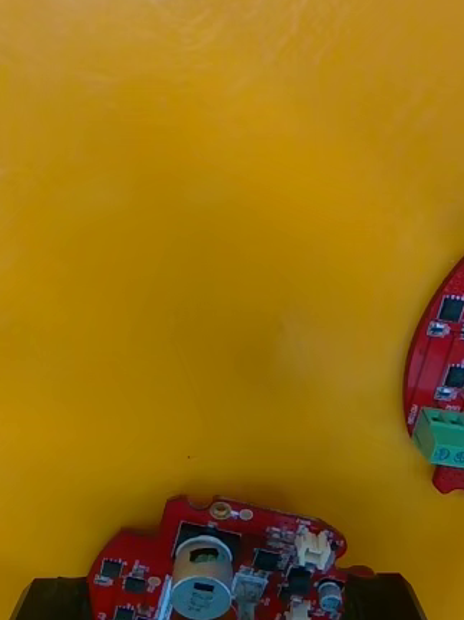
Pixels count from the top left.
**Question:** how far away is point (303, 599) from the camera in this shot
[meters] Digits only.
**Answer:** 0.161

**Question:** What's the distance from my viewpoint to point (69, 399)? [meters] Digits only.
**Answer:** 0.141

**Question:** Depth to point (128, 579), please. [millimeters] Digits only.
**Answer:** 161

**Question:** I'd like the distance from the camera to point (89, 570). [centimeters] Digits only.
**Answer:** 16.2

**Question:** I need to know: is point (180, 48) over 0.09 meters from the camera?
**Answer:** Yes.

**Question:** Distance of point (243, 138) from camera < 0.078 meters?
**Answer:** No.

